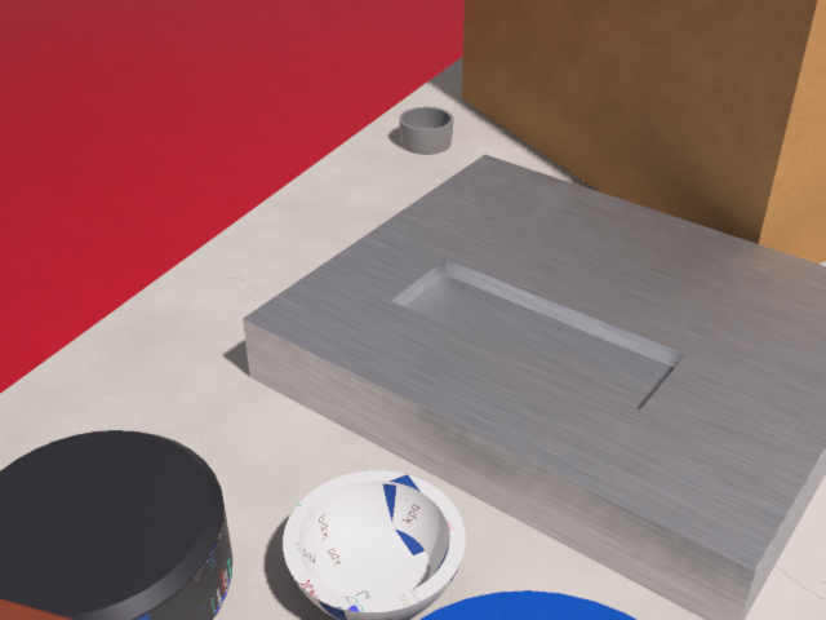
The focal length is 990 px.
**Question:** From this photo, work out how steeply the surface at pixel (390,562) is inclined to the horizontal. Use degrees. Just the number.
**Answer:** 0

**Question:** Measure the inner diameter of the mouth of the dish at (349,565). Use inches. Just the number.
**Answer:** 2

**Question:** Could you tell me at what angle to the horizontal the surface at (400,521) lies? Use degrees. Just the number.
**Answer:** 62

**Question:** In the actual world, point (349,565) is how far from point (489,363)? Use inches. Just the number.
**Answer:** 4

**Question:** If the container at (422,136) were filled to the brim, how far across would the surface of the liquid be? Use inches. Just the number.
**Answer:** 1

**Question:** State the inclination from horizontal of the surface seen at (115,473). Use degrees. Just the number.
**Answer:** 0

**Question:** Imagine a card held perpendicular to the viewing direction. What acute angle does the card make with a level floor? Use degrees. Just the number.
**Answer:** 54

